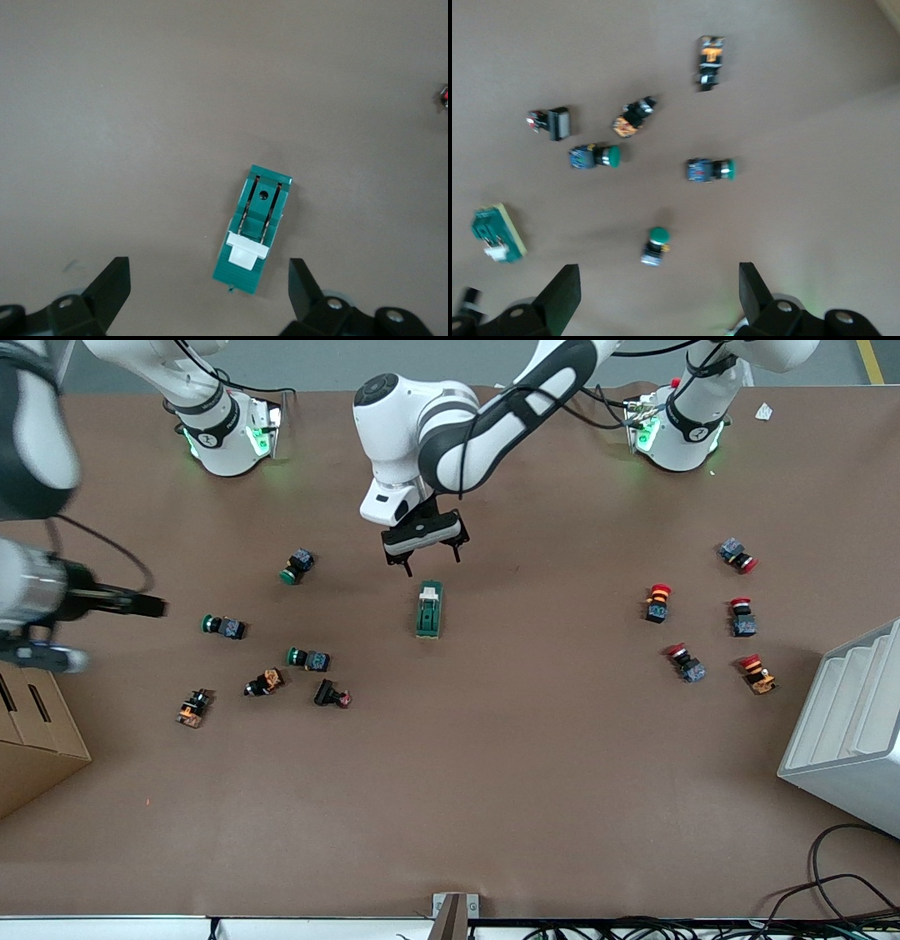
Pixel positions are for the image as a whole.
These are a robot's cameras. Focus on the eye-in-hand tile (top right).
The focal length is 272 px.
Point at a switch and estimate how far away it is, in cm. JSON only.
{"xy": [497, 234], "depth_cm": 49.5}
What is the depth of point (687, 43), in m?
0.403
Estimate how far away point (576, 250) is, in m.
0.565
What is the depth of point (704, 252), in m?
0.566
